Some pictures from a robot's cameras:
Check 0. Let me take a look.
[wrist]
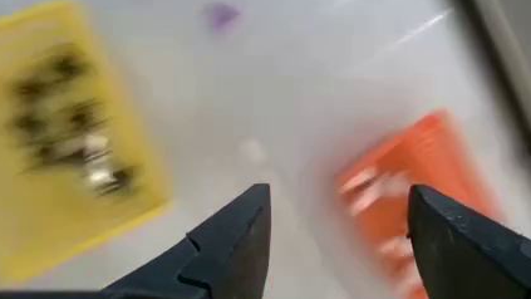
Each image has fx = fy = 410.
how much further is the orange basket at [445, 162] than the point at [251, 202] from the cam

Approx. 0.269 metres.

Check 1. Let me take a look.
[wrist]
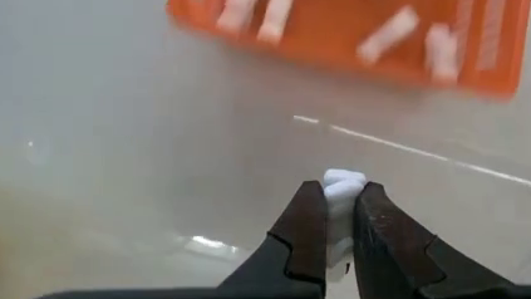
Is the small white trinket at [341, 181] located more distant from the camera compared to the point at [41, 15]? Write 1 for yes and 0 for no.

0

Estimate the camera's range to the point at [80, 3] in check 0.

Approx. 0.324 metres.

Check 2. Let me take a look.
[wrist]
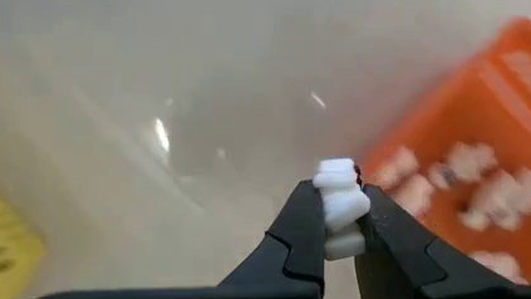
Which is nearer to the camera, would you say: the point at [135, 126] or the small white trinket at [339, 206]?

The small white trinket at [339, 206].

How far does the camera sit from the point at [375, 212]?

Approx. 0.086 metres.

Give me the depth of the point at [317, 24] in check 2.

Approx. 0.204 metres.

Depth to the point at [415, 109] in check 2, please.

Approx. 0.210 metres.

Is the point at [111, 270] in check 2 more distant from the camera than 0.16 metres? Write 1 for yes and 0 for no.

1

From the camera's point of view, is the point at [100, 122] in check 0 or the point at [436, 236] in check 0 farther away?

The point at [100, 122] in check 0.

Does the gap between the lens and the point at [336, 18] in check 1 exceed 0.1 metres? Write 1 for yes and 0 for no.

1

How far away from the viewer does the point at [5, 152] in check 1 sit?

Approx. 0.221 metres.

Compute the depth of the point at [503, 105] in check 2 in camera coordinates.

Approx. 0.201 metres.

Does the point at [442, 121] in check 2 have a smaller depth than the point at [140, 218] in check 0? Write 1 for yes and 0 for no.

1

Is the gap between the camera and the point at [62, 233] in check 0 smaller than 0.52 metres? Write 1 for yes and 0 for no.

1

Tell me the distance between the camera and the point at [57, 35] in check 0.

Approx. 0.301 metres.

